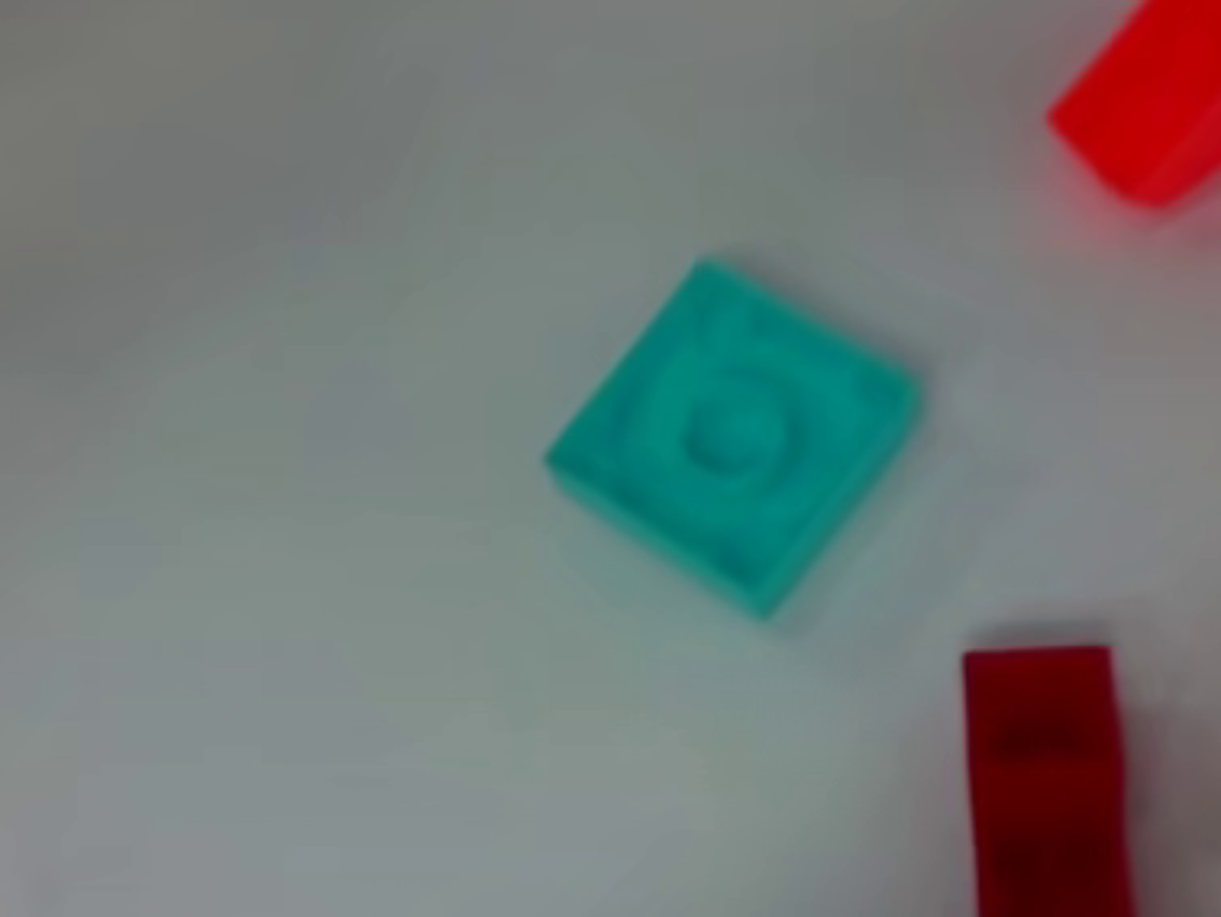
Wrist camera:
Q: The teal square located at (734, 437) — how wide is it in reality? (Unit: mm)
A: 34
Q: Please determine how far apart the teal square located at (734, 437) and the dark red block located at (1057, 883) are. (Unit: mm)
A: 63
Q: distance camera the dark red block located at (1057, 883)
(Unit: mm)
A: 206
